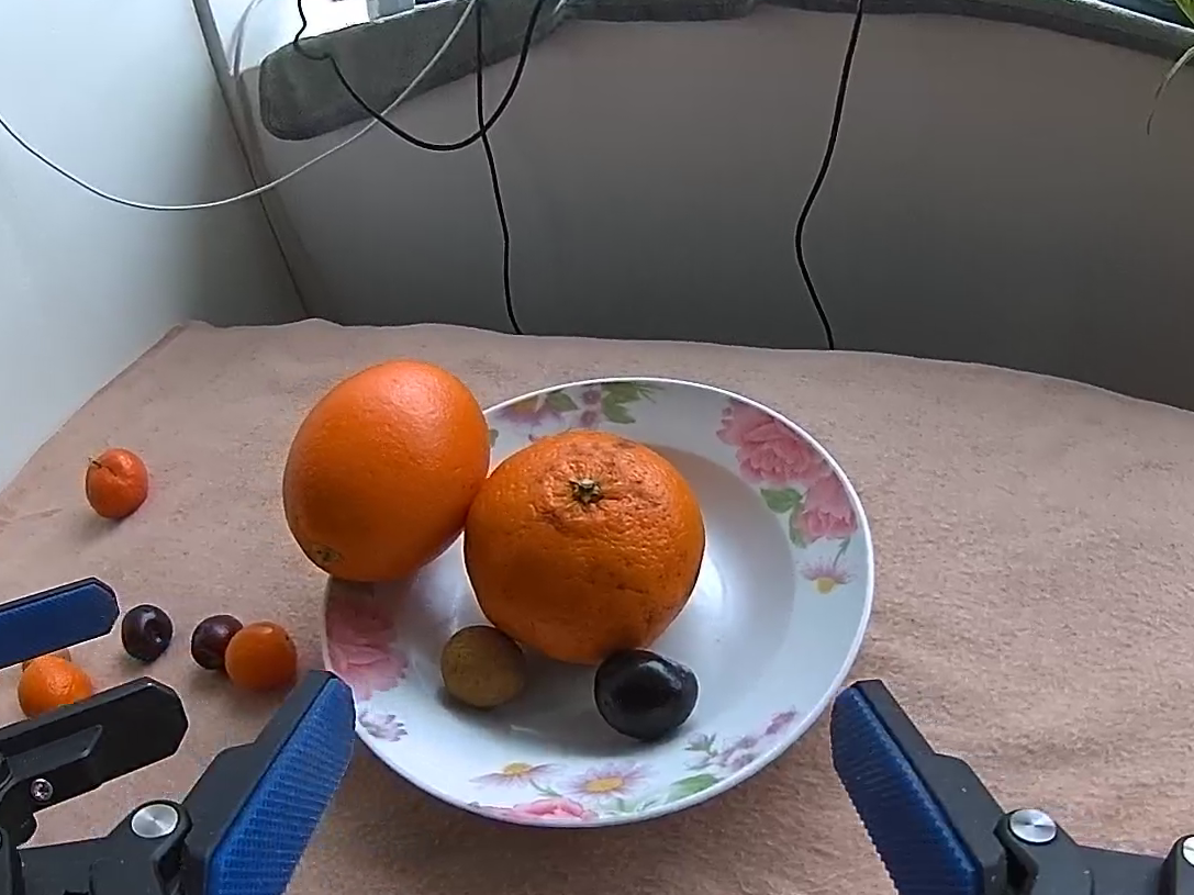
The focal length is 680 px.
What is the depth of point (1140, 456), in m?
0.235
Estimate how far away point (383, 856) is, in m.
0.177
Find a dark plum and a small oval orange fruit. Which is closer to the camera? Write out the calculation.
Dark plum: at (647, 692), depth ≈ 17.6 cm
Small oval orange fruit: at (116, 484), depth ≈ 31.7 cm
Comparison: 17.6 < 31.7
Closer: dark plum
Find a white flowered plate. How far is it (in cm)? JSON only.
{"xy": [769, 633], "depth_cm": 20.1}
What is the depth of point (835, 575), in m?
0.196
